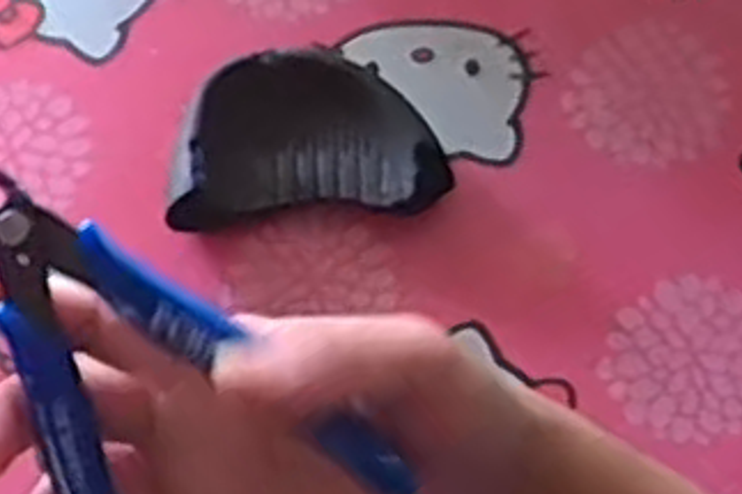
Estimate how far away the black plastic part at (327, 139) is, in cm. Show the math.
Edge pixels: (169, 185), (449, 159)
Actual size ≈ 10.9 cm
Apparent size = √((449 - 169)² + (185 - 159)²) = 281 px
Focal length ≈ 1360 px
Depth = focal length × actual size / apparent size = 1360 × 10.9 / 281 = 52.8 cm
